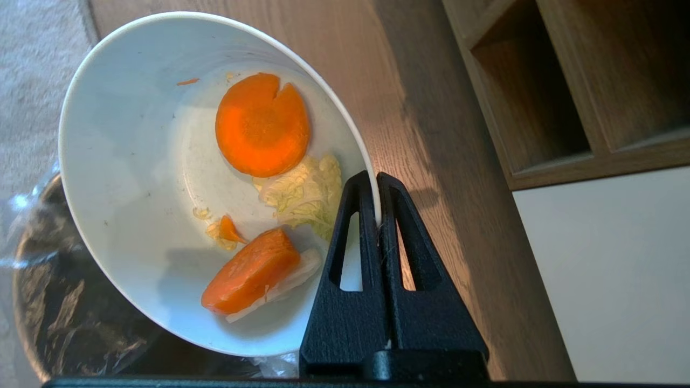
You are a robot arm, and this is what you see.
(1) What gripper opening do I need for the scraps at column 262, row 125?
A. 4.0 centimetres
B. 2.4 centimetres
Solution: A.
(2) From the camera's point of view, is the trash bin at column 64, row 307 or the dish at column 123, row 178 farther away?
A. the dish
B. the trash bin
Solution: B.
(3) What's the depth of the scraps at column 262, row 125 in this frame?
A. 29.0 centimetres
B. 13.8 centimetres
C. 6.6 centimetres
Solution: B.
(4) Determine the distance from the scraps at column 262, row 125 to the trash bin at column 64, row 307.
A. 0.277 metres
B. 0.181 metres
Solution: B.
